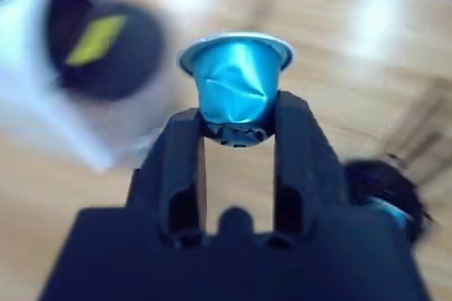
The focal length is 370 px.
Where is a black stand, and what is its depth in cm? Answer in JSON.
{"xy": [385, 188], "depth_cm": 39.0}
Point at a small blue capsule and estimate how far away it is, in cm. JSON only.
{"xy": [237, 89], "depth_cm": 10.4}
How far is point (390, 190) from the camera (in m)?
0.389
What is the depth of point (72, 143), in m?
0.329
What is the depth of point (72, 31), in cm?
28.7
